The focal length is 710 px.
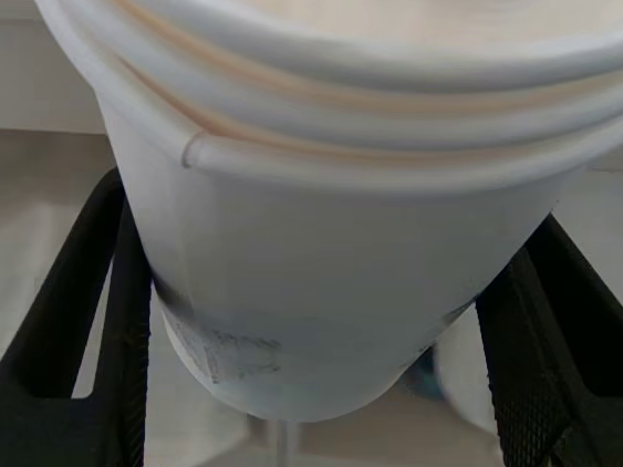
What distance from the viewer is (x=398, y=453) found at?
0.772 metres

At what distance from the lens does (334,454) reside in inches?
30.14

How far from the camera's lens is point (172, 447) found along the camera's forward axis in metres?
0.760

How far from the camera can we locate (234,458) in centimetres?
77.5

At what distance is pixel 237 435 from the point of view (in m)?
0.753

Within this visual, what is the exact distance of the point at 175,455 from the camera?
0.761m
